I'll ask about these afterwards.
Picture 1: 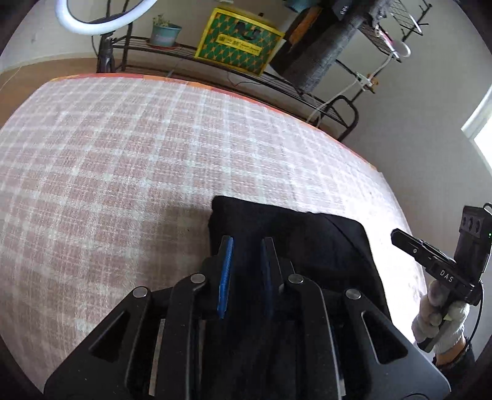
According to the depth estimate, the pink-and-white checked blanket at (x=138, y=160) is twenty centimetres from the camera.
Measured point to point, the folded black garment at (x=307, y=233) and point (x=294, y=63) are eighty centimetres apart.
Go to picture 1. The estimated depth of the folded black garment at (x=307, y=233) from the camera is twenty centimetres.
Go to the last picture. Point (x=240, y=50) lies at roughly sixty-eight centimetres from the camera.
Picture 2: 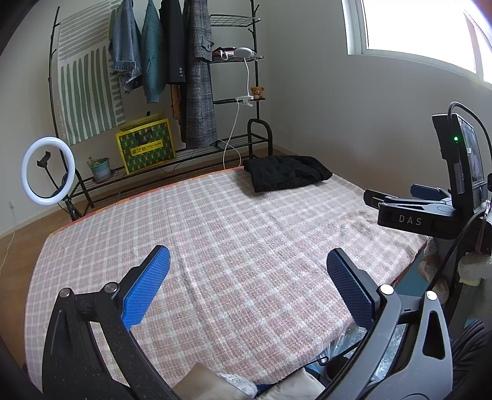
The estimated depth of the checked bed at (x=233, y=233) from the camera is forty-four centimetres.
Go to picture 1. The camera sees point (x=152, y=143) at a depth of twenty-two centimetres.
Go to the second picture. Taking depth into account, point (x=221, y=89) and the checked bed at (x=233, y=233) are one hundred forty-three centimetres apart.
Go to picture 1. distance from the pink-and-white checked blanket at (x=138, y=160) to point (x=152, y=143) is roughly three centimetres
